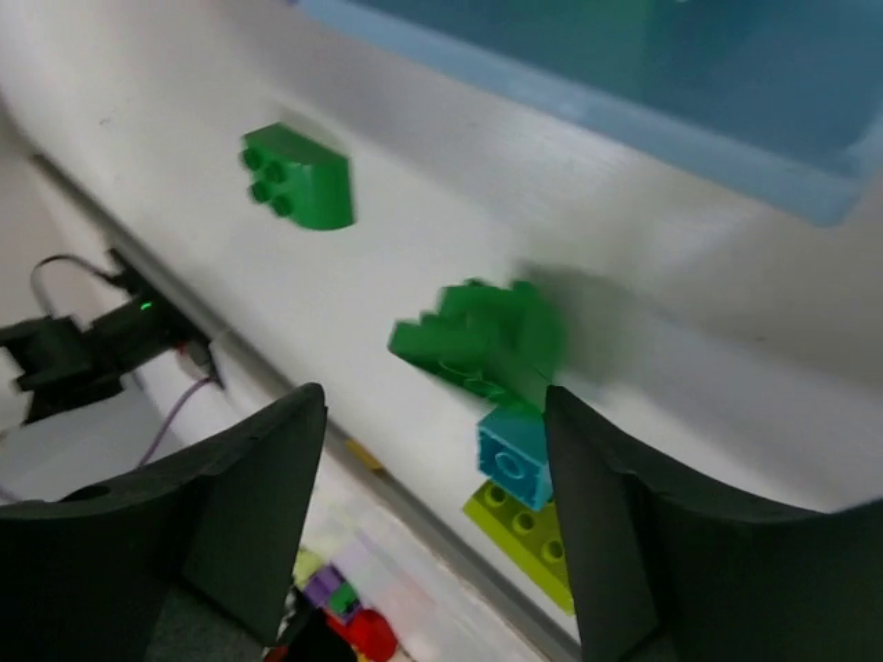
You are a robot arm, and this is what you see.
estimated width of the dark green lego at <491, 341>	43 millimeters
